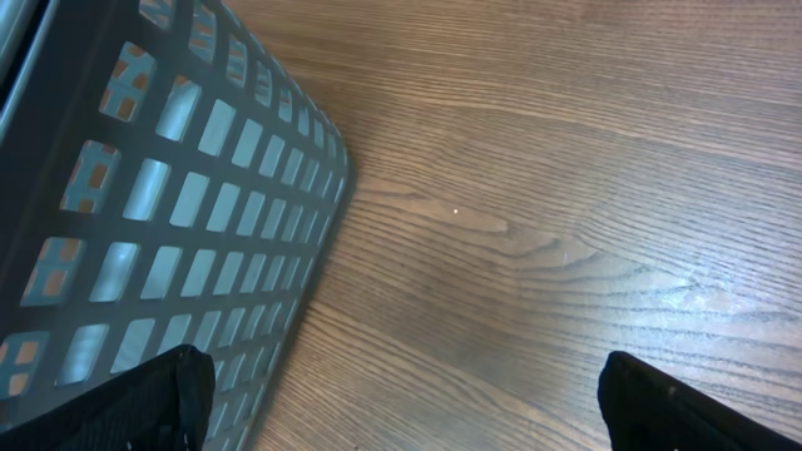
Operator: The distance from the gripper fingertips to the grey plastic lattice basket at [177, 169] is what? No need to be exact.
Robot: Around 14 cm, I'd say.
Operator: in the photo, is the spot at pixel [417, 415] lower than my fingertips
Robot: Yes.
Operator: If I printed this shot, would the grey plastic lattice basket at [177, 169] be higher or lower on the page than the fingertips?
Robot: The grey plastic lattice basket at [177, 169] is higher in the shot.
